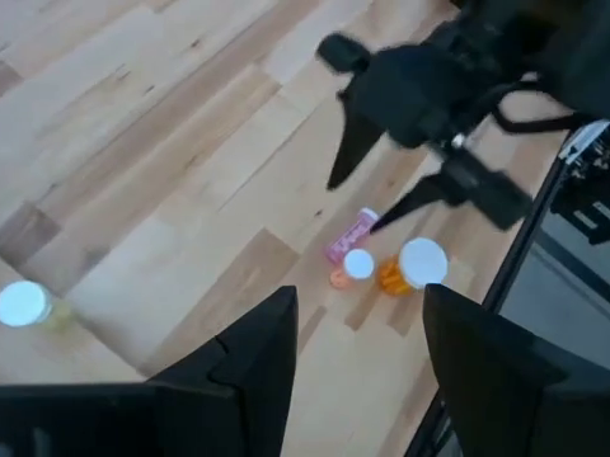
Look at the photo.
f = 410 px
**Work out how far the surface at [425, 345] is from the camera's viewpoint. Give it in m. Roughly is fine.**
0.40

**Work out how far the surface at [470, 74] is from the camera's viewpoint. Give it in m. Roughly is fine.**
0.23

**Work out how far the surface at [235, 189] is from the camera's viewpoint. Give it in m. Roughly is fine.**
0.41

